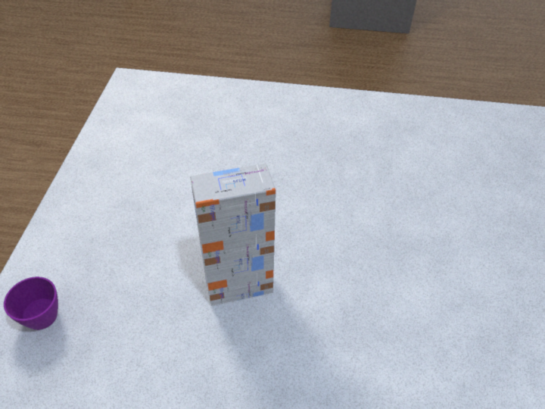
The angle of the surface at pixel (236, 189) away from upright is 90°.
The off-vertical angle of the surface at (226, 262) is 0°.
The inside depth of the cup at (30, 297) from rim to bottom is 30 millimetres.
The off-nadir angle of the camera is 41°.
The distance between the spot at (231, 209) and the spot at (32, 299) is 265 millimetres.
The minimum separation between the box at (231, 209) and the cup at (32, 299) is 153 millimetres.
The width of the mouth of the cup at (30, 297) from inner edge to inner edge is 48 millimetres.
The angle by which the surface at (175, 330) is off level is 0°.
